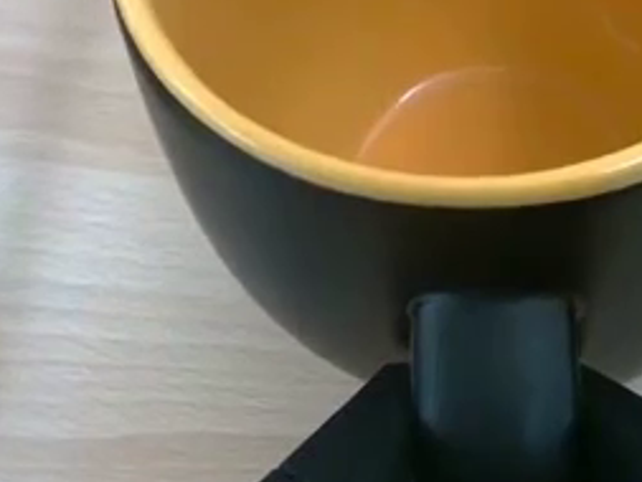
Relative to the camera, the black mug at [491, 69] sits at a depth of 6.1 in.
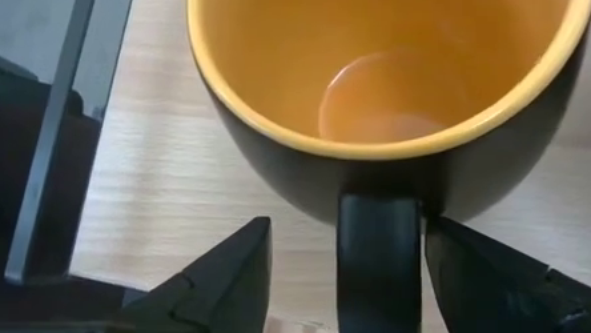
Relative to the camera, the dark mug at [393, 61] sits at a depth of 6.1 in.
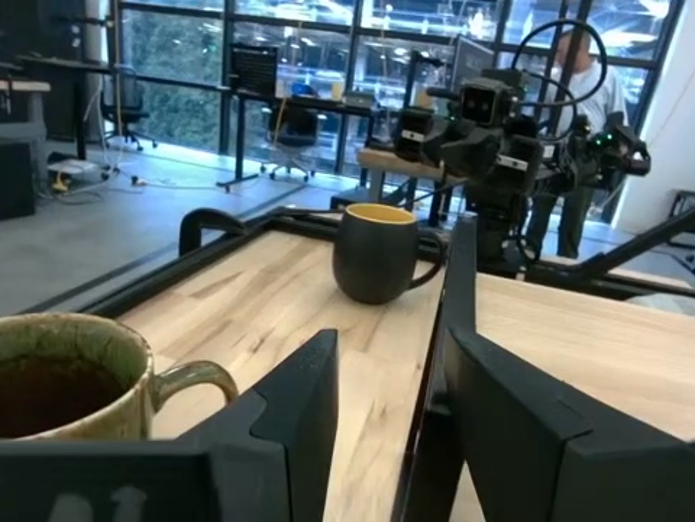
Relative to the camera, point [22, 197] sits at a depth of 138.0 in.
